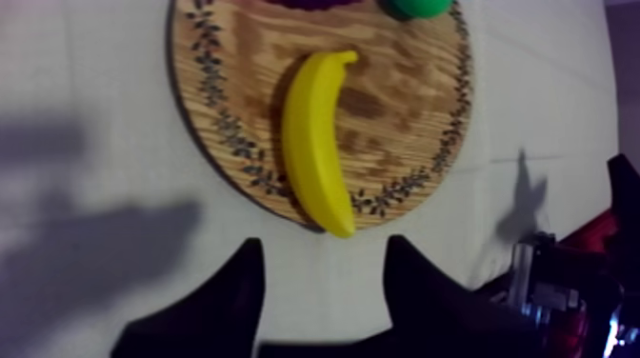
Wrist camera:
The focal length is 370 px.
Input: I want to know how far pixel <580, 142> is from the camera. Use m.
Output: 0.634 m from the camera.
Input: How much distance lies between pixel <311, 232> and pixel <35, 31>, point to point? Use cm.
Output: Just about 27.9 cm.
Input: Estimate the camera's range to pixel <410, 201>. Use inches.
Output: About 13.6 in.
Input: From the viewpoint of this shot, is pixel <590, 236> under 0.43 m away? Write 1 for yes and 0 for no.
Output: 0
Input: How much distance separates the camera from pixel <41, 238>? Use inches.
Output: Roughly 7.9 in from the viewpoint.
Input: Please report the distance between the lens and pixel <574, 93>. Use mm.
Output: Estimated at 624 mm.
